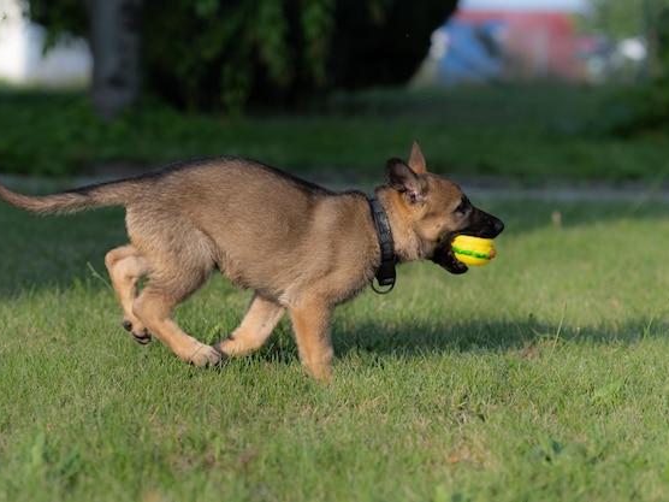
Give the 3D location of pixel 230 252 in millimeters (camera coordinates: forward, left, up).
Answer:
(4802, 476, -6)

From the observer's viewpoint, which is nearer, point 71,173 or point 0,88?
point 71,173

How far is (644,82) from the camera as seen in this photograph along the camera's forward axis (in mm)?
18726

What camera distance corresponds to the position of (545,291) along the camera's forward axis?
22.0ft

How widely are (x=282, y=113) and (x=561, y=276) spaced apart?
12965mm

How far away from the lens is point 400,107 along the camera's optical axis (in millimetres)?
22526

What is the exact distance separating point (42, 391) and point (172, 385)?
53 cm

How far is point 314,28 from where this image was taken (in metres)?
13.0

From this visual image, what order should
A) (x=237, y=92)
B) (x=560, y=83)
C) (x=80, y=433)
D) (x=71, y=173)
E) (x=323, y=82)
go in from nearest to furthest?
(x=80, y=433), (x=71, y=173), (x=237, y=92), (x=323, y=82), (x=560, y=83)

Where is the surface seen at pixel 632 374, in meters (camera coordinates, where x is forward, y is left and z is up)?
(4.71, -1.33, -0.56)

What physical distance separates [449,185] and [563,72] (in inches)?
1636

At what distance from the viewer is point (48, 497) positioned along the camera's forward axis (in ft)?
10.5

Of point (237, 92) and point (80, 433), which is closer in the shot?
point (80, 433)

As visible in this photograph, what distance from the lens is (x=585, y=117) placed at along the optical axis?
20315 mm

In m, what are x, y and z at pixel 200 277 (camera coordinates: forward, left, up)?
(4.70, 0.60, -0.12)

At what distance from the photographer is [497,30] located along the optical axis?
48.4m

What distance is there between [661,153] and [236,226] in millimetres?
10702

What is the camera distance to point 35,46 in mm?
34059

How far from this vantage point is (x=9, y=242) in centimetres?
781

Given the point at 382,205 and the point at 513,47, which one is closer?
the point at 382,205

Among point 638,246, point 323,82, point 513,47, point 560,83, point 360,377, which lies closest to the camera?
point 360,377

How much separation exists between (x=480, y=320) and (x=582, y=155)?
8376 millimetres

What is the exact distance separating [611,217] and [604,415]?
592 cm
